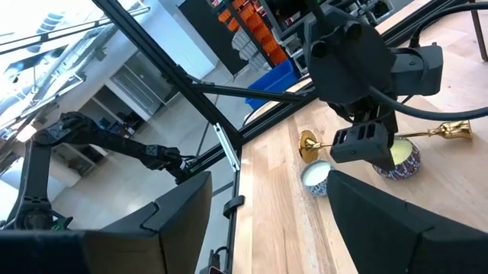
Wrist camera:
**side-to-side offset of the gold candle stick holder near (451, 129) from fingertips
In m, please.**
0.261 m to the right.

**How far must you still advance to be level with the gold candle stick holder near (451, 129), in m?**
Approx. 0.210 m.

